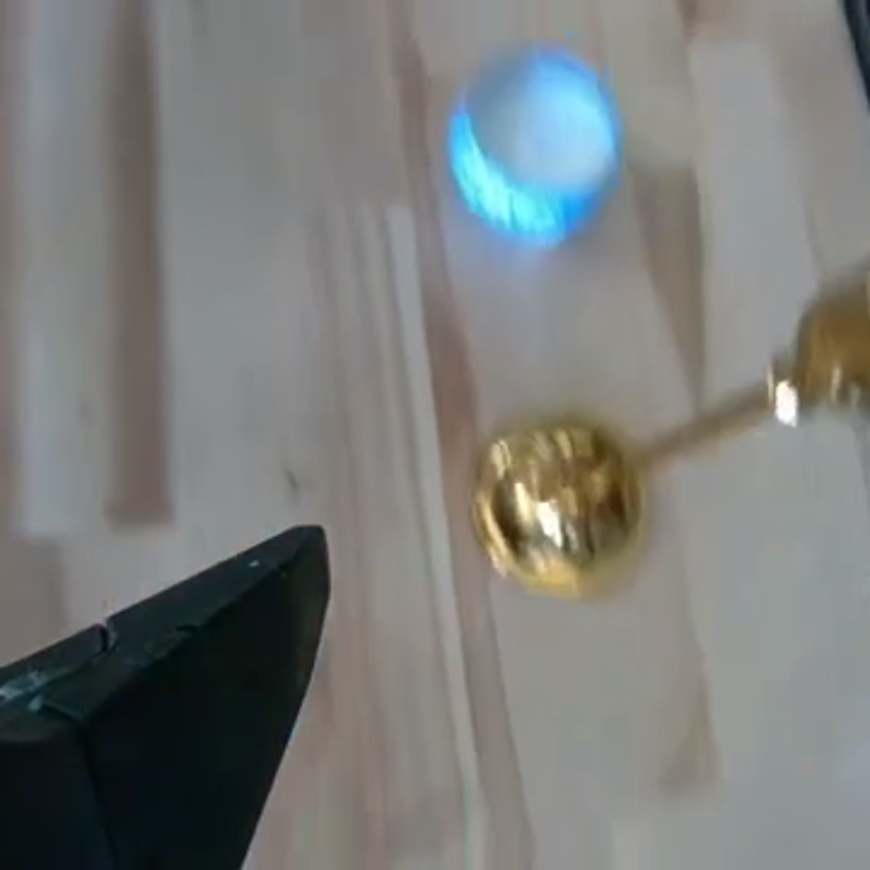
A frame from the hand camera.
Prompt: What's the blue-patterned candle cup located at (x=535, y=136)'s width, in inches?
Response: About 2.5 inches.

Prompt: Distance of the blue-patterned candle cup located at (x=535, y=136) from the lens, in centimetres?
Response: About 29.3 centimetres.

